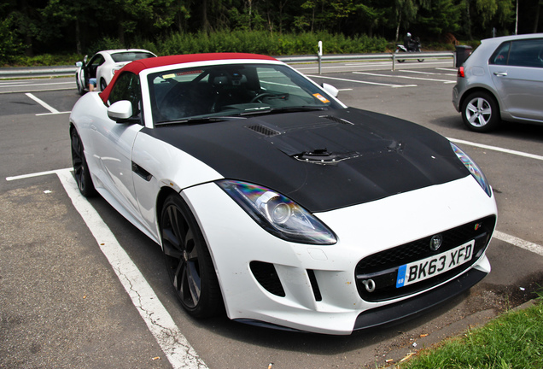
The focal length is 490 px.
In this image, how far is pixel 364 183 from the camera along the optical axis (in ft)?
8.67

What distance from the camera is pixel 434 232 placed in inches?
97.3

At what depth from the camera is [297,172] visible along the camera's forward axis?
270cm

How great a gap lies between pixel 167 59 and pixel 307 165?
1984 millimetres

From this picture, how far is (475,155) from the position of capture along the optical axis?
6566 mm

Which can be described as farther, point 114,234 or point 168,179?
point 114,234

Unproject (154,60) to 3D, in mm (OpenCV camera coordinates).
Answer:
(-977, -1041, 4141)

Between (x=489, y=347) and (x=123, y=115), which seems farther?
(x=123, y=115)

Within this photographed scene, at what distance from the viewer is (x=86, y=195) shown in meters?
5.13

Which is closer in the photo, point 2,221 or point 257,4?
point 2,221

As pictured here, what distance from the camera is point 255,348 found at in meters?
2.62

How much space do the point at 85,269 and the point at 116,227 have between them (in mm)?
826

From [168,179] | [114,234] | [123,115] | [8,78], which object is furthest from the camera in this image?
[8,78]

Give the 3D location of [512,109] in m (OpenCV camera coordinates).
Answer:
(3.62, -1.12, 7.42)

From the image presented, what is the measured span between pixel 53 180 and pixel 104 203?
1.27m

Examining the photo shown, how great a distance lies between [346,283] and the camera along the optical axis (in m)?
2.34

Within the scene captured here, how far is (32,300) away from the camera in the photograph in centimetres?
319

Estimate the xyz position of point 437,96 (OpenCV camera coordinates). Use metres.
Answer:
(4.11, -2.19, 12.24)

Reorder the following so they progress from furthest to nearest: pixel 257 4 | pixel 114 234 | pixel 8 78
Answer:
pixel 257 4 → pixel 8 78 → pixel 114 234

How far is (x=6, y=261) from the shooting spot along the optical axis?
148 inches

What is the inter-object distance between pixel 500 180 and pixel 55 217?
467 centimetres

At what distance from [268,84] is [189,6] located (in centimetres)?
3468

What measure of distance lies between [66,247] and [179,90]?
5.21 ft
